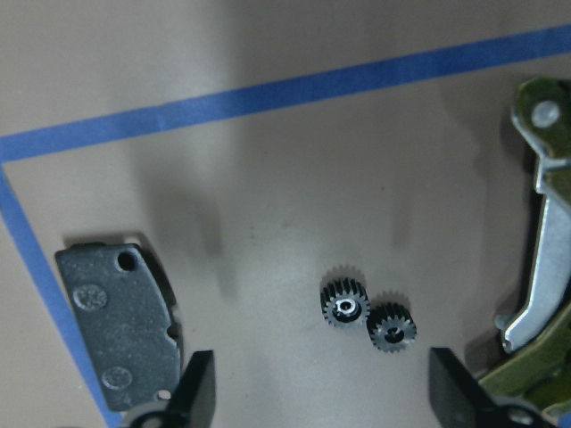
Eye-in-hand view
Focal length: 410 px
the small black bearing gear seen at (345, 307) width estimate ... 0.8 inches
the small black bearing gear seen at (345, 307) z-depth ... 7.5 inches
